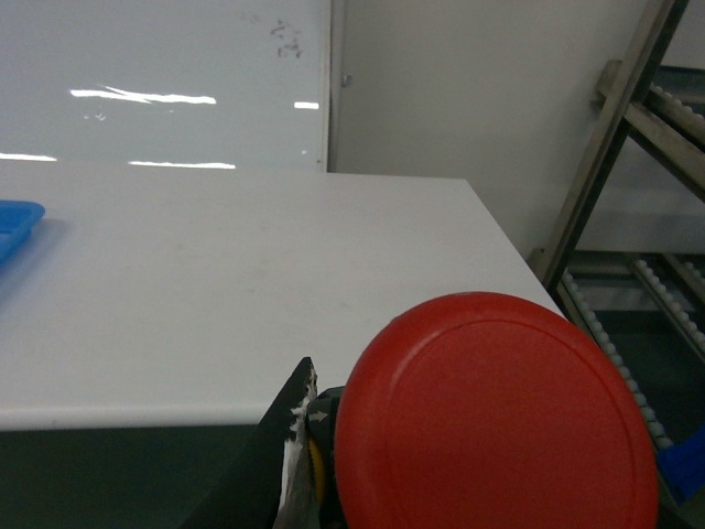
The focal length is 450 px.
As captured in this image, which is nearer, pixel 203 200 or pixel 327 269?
pixel 327 269

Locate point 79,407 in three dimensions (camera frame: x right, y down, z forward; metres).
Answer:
(-0.235, 0.108, 0.366)

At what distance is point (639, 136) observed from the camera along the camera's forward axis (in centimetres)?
93.9

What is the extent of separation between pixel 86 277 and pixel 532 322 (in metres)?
0.54

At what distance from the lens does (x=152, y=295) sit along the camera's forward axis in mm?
480

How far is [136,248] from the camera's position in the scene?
1.777 ft

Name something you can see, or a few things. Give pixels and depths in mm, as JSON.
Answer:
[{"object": "blue tray", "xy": [17, 225], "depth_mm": 525}, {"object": "red button", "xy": [495, 412], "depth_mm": 60}]

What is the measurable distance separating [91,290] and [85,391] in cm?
13.9

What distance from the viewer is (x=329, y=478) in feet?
0.25

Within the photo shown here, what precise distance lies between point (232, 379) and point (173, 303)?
5.01 inches

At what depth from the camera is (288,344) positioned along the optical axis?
44.6 cm

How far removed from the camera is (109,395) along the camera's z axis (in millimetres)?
377

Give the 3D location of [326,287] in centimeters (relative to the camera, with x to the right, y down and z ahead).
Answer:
(-4.3, 1.3, 52.3)

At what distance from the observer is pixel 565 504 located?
5.9cm

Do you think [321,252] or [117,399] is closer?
[117,399]

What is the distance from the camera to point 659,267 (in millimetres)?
1408

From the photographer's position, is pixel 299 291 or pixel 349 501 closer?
pixel 349 501

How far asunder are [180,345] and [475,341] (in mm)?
417
